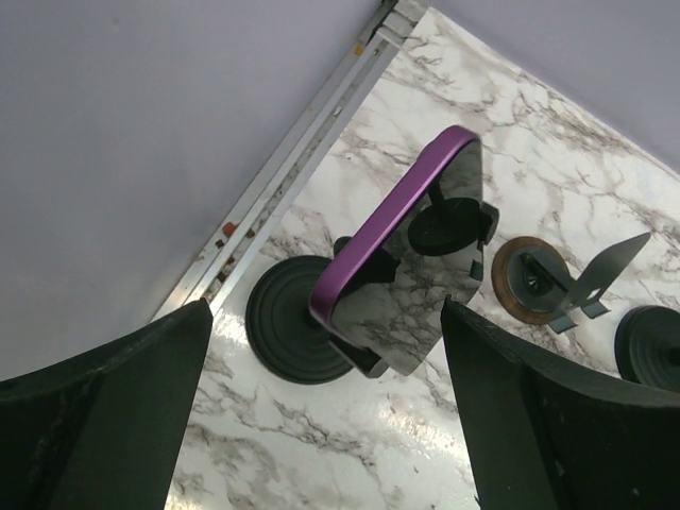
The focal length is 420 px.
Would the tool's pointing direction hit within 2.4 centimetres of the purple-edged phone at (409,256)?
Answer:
no
